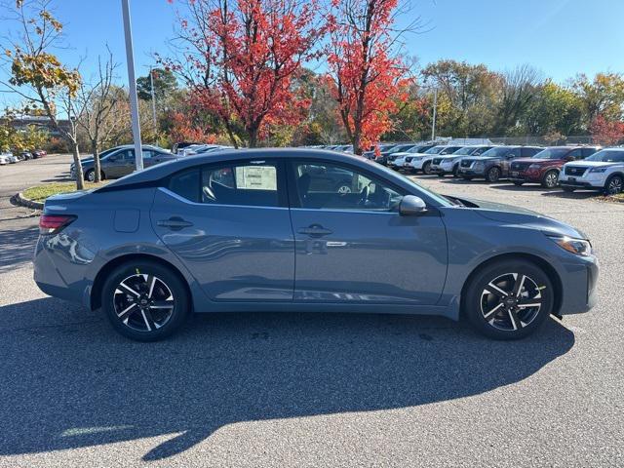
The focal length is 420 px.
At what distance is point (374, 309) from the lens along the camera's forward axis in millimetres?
3633

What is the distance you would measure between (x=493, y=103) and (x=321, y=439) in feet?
200

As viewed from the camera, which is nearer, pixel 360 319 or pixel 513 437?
pixel 513 437

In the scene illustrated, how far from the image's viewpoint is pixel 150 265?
358 cm

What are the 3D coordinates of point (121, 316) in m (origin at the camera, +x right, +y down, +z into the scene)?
(-1.67, 0.72, 3.65)

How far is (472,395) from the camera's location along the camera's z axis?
2.95m

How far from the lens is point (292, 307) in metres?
3.67

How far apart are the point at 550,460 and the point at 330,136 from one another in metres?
41.7

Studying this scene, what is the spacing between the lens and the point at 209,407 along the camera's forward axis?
9.21 feet

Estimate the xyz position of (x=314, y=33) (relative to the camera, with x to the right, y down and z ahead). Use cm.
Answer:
(5, -396, 827)

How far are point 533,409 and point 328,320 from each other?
1914 mm

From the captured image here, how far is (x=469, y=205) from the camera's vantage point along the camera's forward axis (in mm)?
4082

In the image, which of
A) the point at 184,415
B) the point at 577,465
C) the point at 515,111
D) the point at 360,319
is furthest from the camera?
the point at 515,111

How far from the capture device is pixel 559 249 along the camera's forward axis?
3535 mm

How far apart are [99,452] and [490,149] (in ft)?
73.3

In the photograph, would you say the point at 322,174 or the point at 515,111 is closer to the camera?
the point at 322,174

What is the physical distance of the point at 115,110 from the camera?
19750mm

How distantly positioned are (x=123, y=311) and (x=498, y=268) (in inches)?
128

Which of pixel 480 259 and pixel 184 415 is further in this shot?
pixel 480 259

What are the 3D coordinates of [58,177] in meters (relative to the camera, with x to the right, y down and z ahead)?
(-13.52, -2.98, 22.23)

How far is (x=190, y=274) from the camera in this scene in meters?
3.59

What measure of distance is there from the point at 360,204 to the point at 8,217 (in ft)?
32.4

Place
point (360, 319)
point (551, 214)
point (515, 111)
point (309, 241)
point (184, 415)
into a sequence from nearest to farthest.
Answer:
point (184, 415) < point (309, 241) < point (360, 319) < point (551, 214) < point (515, 111)
